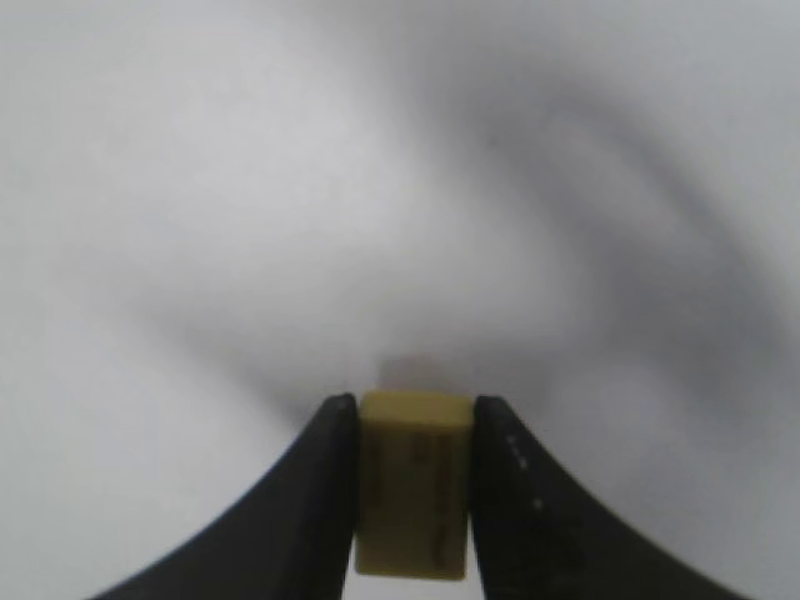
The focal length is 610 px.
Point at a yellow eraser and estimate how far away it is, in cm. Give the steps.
Location: (415, 431)
Edges: (408, 576), (417, 392)
Apparent span = sqrt((417 - 408)**2 + (576 - 392)**2) = 184 px
Physical span ~ 3.4 cm
Depth = focal length * physical span / apparent span = 610 * 3.4 / 184 = 11.3 cm
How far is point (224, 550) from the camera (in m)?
0.069
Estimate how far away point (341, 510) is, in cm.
9.7
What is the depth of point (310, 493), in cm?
8.3
